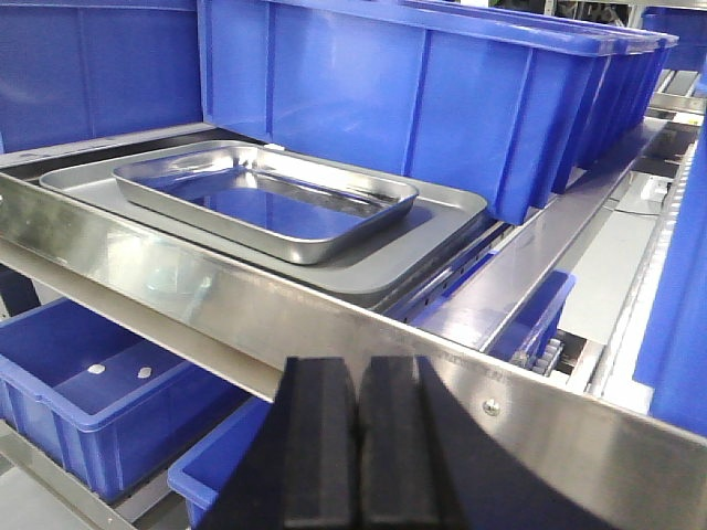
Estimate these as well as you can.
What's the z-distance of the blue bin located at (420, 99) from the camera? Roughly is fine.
Its depth is about 20 in.
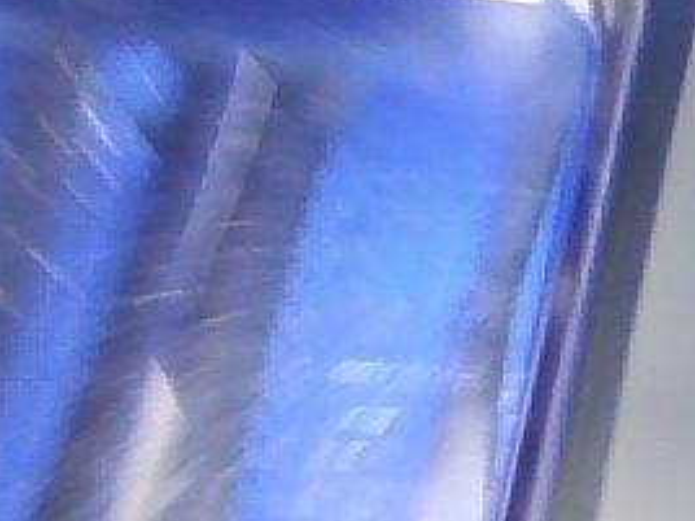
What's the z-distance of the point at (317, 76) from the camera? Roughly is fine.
Its depth is about 11 in.
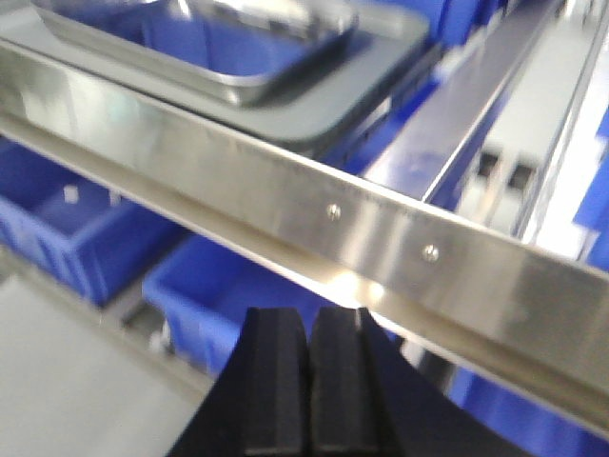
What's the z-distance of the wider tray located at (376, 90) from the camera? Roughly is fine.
Its depth is about 15 in.
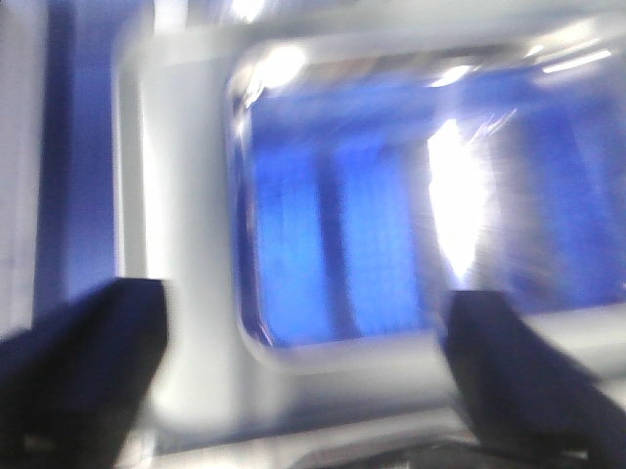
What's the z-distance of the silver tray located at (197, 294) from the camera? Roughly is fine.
Its depth is about 10 in.
